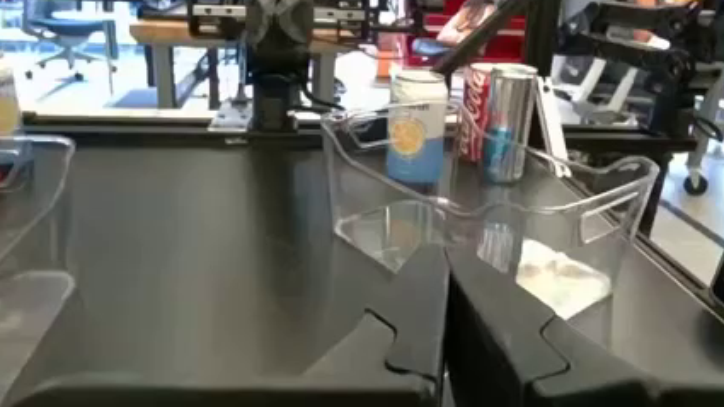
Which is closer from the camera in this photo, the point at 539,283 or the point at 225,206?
the point at 539,283

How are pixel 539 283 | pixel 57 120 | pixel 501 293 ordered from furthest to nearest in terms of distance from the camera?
pixel 57 120 > pixel 539 283 > pixel 501 293

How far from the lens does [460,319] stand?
3.36 inches

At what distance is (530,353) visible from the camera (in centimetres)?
6.4

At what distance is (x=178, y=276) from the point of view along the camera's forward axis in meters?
0.40

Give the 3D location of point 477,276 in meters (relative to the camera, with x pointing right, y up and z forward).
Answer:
(0.019, -0.012, 0.088)

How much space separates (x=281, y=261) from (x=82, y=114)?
0.37 metres

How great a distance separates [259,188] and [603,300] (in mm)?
313

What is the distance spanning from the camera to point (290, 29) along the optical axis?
0.53 m

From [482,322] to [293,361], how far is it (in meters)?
0.27

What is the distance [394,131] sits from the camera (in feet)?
1.59

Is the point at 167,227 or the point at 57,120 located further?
the point at 57,120

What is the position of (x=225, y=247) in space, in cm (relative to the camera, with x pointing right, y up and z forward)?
(-10.4, -3.3, 43.2)

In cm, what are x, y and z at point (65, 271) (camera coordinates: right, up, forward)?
(-20.6, -4.7, 39.8)

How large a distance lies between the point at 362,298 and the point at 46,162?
25.9 cm

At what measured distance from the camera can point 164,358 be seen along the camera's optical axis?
326 mm

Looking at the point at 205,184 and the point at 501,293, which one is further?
the point at 205,184

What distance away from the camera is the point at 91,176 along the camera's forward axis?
1.774 ft

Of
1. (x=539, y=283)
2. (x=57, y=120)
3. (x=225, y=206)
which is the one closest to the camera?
(x=539, y=283)

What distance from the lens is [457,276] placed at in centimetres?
8.9

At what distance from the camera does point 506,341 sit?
0.221 ft

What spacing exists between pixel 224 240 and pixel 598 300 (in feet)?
0.92

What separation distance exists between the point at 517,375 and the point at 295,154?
1.801 feet
